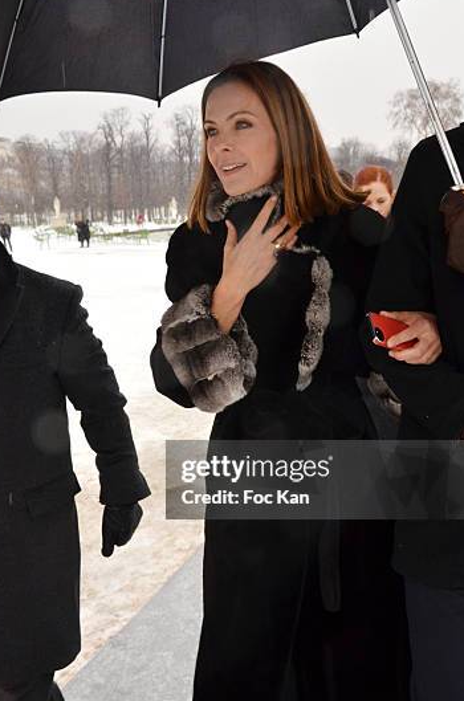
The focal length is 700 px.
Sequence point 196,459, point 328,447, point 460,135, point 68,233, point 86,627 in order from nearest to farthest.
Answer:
1. point 460,135
2. point 328,447
3. point 86,627
4. point 196,459
5. point 68,233

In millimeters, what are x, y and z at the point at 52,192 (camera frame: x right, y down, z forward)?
(-12806, -11246, 49525)

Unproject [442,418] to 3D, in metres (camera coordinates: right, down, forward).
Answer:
(0.36, 0.11, 1.18)

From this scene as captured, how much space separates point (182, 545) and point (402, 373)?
2.48 m

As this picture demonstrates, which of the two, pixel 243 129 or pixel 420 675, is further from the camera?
pixel 243 129

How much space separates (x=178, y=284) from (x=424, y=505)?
0.80m

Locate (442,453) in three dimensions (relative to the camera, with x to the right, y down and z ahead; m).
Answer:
(0.39, 0.19, 1.28)

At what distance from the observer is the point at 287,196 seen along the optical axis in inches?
64.7

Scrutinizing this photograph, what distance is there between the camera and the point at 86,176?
49491 millimetres

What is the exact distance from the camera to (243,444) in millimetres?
1675

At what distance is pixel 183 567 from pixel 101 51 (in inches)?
88.4

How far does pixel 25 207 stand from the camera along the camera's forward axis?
49.6 meters

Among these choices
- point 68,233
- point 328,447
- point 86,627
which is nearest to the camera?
point 328,447

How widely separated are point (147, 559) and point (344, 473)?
6.40ft

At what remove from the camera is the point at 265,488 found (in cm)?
168

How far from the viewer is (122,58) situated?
188 centimetres

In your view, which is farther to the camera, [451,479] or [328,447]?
[328,447]

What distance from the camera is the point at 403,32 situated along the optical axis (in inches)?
51.4

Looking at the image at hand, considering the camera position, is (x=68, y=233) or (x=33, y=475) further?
(x=68, y=233)

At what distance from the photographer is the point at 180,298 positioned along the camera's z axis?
1.73 m

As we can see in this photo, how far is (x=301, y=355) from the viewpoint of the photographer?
5.36 ft

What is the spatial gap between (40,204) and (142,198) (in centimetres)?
816

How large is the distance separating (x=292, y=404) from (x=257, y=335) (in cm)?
18
